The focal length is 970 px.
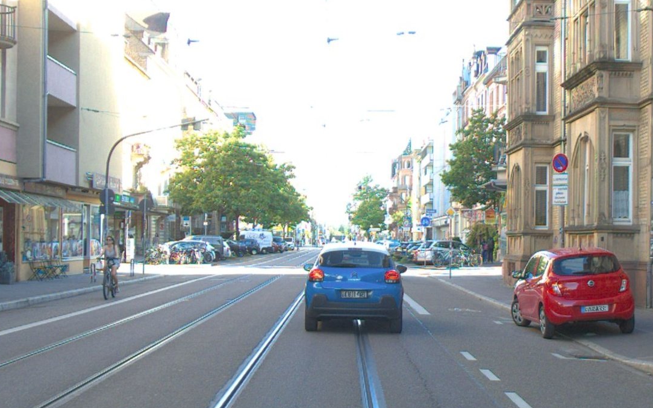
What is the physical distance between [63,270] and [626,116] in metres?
23.4

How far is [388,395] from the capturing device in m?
9.76

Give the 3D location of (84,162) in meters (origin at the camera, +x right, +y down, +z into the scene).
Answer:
(-9.36, -1.52, 38.21)

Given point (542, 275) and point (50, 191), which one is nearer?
point (542, 275)

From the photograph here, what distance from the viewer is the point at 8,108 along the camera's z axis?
32.4 m

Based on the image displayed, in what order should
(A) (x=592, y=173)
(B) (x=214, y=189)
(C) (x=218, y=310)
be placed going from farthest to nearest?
(B) (x=214, y=189), (A) (x=592, y=173), (C) (x=218, y=310)

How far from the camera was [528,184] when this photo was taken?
31.9 m

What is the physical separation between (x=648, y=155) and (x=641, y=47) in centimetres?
250

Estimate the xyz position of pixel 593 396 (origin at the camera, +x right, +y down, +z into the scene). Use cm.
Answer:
(276, 190, 988)

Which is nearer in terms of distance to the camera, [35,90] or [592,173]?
[592,173]

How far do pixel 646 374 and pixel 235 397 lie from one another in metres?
5.53

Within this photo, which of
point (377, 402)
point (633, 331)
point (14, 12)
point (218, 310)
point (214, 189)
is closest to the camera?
point (377, 402)

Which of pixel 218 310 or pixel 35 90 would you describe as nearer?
pixel 218 310

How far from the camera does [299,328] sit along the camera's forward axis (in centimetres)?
1703

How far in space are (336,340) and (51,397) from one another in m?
6.04

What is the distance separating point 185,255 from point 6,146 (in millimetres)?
27499

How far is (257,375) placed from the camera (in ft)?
36.5

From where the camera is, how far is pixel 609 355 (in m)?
14.5

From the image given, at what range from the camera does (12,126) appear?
1272 inches

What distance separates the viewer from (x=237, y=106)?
51428 mm

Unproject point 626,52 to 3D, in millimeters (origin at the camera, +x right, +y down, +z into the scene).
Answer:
(7269, -3504, 23349)

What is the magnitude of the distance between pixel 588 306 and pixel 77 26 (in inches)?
1057

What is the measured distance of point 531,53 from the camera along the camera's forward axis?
105 ft
